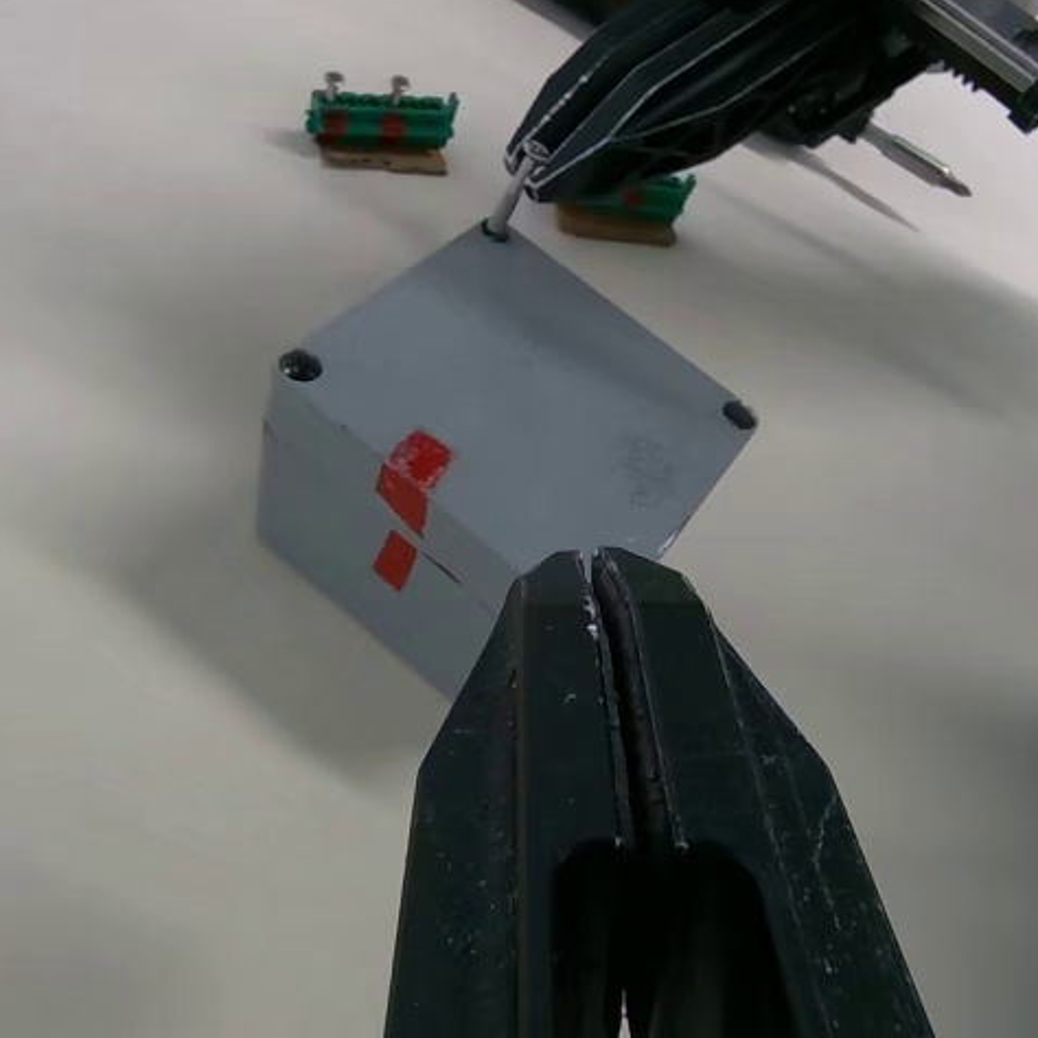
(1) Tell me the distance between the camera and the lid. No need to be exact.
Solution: 17 cm.
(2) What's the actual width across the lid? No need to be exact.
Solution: 7 cm.
